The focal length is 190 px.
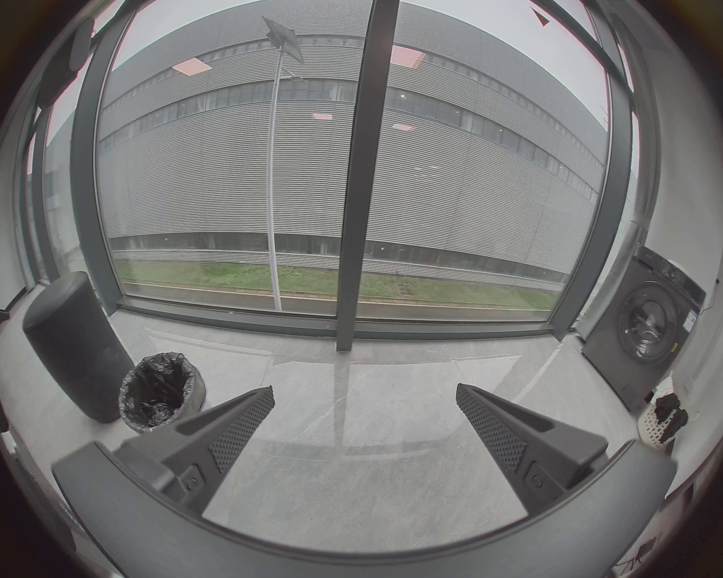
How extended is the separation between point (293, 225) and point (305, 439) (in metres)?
0.71

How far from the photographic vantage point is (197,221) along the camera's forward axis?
62.4cm

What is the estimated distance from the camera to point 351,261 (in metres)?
0.59

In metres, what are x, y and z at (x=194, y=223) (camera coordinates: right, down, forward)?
(-0.680, -0.271, 0.626)

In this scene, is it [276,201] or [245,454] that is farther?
[276,201]

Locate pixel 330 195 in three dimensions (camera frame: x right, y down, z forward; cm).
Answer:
(-10.7, -32.8, 63.6)

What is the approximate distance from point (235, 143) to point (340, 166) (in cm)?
38.9

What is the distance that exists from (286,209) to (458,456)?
1005 mm

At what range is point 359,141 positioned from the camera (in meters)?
0.43

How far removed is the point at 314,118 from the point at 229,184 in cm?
37.6

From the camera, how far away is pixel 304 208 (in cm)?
65.1

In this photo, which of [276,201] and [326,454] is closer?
[326,454]

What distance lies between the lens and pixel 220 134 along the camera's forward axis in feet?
1.56

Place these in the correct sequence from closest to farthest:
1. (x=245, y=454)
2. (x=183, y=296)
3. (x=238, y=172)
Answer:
(x=245, y=454), (x=238, y=172), (x=183, y=296)

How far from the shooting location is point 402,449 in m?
0.48

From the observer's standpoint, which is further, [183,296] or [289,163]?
[183,296]

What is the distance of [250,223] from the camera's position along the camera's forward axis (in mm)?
658

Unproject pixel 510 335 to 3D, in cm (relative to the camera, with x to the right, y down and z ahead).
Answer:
(88.4, 27.2, 96.2)

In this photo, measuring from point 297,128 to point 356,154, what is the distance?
10.83 inches

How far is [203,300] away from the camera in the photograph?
799 mm

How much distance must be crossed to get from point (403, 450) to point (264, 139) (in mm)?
1085

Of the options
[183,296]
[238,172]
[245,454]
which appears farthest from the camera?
[183,296]

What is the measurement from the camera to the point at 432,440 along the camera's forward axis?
1.639 ft
